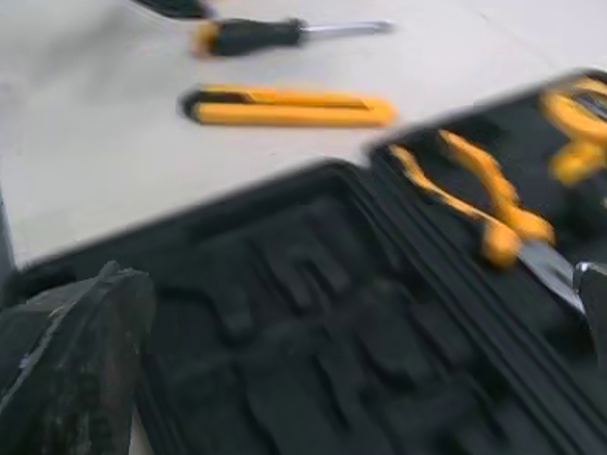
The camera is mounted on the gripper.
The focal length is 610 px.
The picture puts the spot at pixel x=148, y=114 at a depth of 42.7 centimetres.
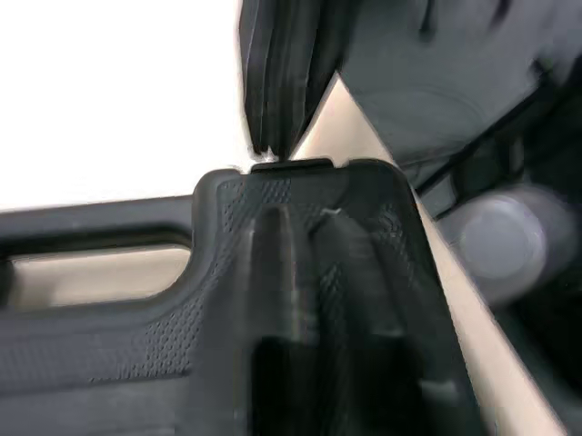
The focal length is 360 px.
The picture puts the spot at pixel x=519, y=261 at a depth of 30.5 centimetres.
